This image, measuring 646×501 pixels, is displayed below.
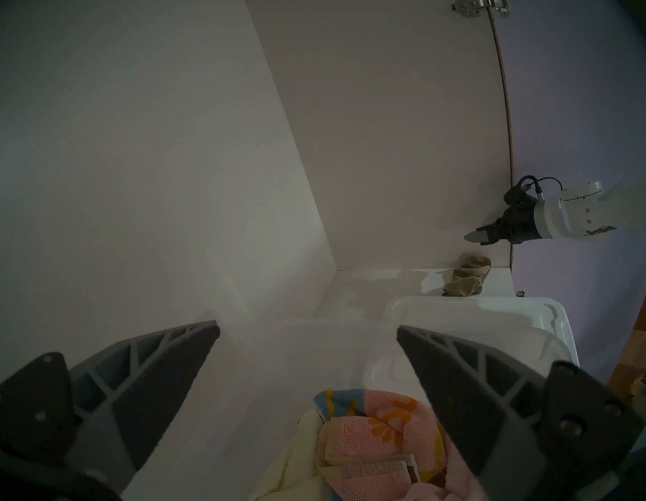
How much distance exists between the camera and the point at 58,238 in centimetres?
27.1

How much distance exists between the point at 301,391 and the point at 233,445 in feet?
0.544

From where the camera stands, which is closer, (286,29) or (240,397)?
(240,397)

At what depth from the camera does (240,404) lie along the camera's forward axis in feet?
1.279

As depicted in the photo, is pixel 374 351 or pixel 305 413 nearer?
pixel 374 351

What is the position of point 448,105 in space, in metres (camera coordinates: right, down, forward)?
(0.279, -0.318, 0.569)

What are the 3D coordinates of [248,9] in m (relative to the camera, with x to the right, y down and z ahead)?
(-0.181, -0.607, 0.586)

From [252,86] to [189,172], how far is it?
0.979 feet

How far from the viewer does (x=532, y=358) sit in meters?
0.294

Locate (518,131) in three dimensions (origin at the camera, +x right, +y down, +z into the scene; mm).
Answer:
(426, -256, 539)

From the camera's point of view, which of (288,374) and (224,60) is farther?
(224,60)

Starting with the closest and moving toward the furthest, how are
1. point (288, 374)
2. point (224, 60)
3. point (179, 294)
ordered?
point (179, 294) → point (288, 374) → point (224, 60)

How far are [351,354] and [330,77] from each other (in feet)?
2.018

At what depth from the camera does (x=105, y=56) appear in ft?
1.005

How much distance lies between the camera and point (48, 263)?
0.259 meters

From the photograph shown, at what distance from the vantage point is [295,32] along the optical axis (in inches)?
23.26

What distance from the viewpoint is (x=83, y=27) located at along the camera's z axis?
266 millimetres

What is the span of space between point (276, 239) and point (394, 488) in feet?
1.744

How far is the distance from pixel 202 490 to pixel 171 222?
474 millimetres

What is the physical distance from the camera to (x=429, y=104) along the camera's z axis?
58.3cm

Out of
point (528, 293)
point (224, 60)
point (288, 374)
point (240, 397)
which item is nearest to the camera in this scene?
point (240, 397)

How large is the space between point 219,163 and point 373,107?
0.383 metres

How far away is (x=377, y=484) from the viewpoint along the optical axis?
0.320 m
